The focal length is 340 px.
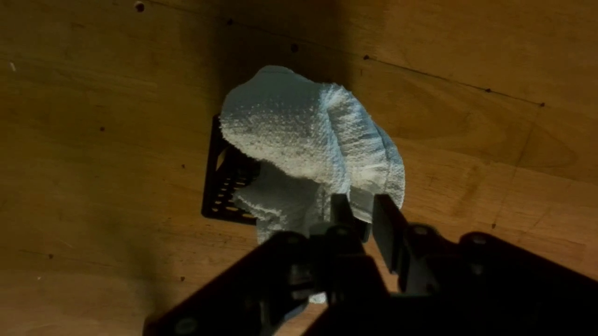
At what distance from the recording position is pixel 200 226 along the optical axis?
409mm

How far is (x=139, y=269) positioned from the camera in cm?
41.9

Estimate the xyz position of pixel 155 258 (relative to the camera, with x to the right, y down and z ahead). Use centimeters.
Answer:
(-17.6, 10.7, 41.6)

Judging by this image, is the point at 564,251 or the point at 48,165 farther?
the point at 564,251

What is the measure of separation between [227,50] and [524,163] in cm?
36.9

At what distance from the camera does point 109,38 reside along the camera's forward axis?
0.350m

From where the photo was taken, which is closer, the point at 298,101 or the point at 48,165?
the point at 298,101

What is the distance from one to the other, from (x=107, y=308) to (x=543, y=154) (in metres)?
0.567

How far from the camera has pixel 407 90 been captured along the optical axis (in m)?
0.381

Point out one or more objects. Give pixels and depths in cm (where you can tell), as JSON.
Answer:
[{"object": "lattice basket", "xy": [209, 186]}, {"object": "towel", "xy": [285, 130], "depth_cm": 22.4}]

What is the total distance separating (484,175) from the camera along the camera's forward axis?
41.3 cm

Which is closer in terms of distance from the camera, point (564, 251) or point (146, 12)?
point (146, 12)

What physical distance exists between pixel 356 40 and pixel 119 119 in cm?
26.8

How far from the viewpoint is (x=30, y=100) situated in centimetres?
36.0

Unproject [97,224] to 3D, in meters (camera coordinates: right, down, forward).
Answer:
(-0.237, 0.064, 0.401)

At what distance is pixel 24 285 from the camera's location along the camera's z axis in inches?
16.43

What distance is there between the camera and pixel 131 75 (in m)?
0.360

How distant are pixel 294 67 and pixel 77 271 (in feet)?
1.164
